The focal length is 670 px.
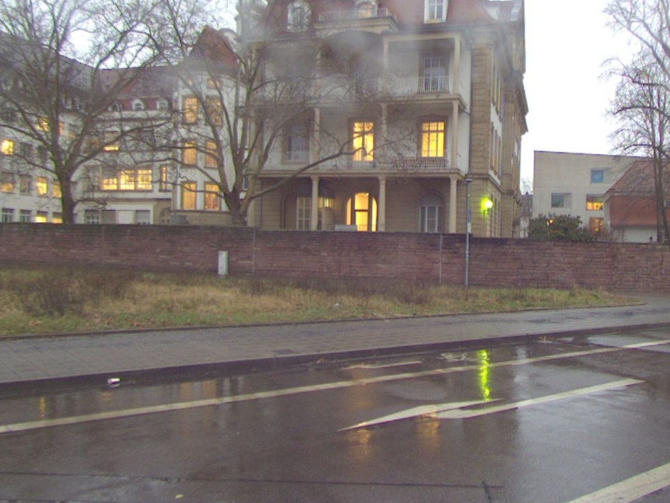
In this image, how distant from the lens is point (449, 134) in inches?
1693

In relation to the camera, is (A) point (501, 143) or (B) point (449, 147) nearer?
(B) point (449, 147)

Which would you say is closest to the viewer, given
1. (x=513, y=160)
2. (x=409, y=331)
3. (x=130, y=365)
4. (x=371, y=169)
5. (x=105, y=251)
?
(x=130, y=365)

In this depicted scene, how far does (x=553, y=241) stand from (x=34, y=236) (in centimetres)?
2816

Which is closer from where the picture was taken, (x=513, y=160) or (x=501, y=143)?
(x=501, y=143)

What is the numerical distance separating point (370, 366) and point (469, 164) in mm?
34629

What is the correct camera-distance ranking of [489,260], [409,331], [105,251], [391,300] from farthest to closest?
[105,251]
[489,260]
[391,300]
[409,331]

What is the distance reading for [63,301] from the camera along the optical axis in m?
12.7

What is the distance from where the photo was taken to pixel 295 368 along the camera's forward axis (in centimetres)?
944

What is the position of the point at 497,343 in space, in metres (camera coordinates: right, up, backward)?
(3.12, -1.68, -12.61)

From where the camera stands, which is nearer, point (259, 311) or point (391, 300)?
point (259, 311)

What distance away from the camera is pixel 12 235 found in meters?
39.5

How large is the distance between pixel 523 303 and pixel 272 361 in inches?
420

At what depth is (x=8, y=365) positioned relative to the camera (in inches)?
334

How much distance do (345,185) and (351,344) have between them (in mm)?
34592

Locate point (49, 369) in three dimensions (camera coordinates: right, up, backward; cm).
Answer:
(-345, -138, -832)

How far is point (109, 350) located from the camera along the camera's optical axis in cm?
968

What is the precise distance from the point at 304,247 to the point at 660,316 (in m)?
18.0

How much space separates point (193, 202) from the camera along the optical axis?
231 ft

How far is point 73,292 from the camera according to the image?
1590 centimetres

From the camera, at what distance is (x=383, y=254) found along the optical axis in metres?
31.1

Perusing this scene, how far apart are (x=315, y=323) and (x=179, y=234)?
2256 cm

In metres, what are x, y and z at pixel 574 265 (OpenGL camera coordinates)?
(10.96, -0.63, -30.06)
